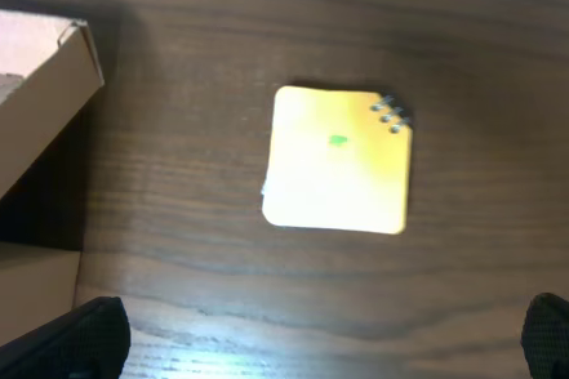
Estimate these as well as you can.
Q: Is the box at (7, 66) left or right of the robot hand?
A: left
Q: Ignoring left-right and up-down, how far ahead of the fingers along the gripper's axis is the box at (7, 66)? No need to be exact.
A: approximately 182 mm
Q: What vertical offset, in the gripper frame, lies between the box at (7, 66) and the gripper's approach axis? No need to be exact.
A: up: 27 mm
